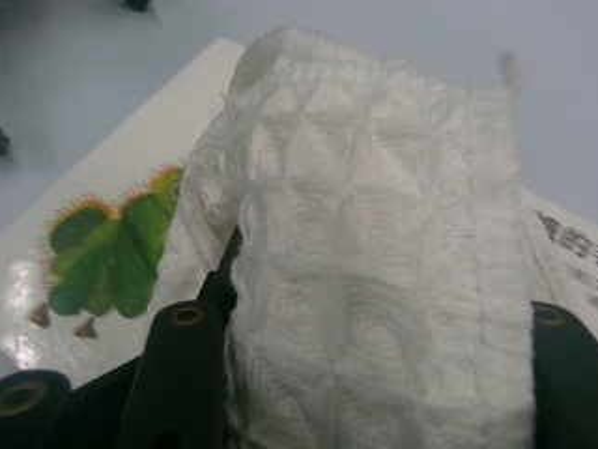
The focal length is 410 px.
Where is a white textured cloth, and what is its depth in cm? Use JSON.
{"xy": [352, 159], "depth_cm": 7.4}
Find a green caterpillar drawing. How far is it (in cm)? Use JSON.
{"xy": [105, 240], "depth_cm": 12.3}
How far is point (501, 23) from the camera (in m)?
0.187
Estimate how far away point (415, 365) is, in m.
0.061
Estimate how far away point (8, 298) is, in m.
0.116
